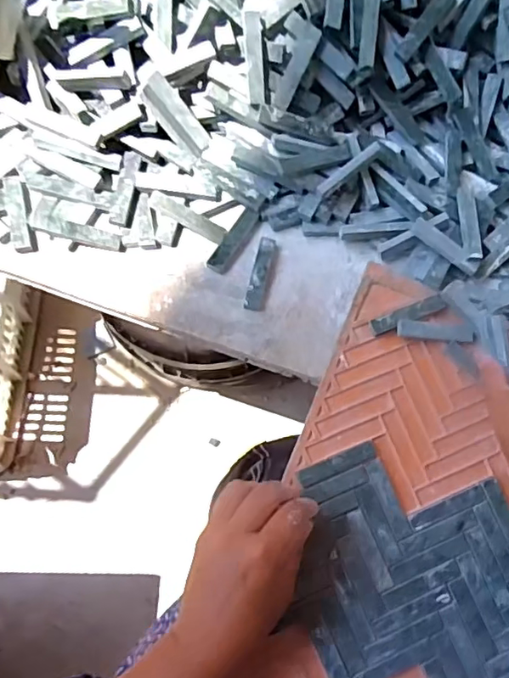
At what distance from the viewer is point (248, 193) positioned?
475 mm

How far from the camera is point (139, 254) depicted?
18.29 inches

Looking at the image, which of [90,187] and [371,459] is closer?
[371,459]

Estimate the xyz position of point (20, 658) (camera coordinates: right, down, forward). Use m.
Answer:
(-0.338, 0.475, 0.788)

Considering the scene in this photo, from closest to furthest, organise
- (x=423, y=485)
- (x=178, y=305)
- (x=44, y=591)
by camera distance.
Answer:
1. (x=423, y=485)
2. (x=178, y=305)
3. (x=44, y=591)

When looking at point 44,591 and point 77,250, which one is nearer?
point 77,250

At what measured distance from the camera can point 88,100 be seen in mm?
483

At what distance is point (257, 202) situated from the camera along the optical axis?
0.475m

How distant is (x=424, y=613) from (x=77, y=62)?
0.498 m

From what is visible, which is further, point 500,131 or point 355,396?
point 500,131

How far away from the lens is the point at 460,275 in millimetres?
455

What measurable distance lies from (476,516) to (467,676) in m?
0.119

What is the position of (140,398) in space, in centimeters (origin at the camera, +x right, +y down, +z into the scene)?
(-17.5, 10.5, 90.2)

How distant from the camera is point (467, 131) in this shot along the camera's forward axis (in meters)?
0.481

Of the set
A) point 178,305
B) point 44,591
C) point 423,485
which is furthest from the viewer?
point 44,591

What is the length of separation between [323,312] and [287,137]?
145 millimetres

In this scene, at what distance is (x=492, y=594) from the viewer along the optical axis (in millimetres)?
371

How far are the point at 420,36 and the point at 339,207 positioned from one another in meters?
0.144

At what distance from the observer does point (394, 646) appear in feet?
1.190

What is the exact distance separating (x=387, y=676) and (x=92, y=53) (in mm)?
522

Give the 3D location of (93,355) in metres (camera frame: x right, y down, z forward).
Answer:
(-0.250, 0.039, 0.923)

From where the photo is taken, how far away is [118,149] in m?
0.482

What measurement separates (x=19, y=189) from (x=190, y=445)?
502mm
